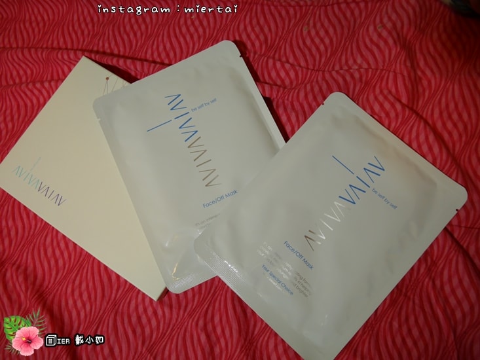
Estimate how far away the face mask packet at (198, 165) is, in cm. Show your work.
Opposite edges: (125, 86), (213, 277)
Actual size ~ 17.2 cm
Size in the image = sqrt((213 - 125)**2 + (277 - 86)**2) = 210 px
Focal length ~ 330 px
Distance = focal length * actual size / size in the image = 330 * 17.2 / 210 = 27.0 cm
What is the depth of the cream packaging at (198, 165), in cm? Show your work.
Opposite edges: (126, 86), (214, 277)
Actual size ~ 17.2 cm
Size in the image = sqrt((214 - 126)**2 + (277 - 86)**2) = 210 px
Distance = focal length * actual size / size in the image = 330 * 17.2 / 210 = 27.0 cm
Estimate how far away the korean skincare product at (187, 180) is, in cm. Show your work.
Opposite edges: (126, 86), (214, 276)
Actual size ~ 17.2 cm
Size in the image = sqrt((214 - 126)**2 + (276 - 86)**2) = 209 px
Distance = focal length * actual size / size in the image = 330 * 17.2 / 209 = 27.2 cm
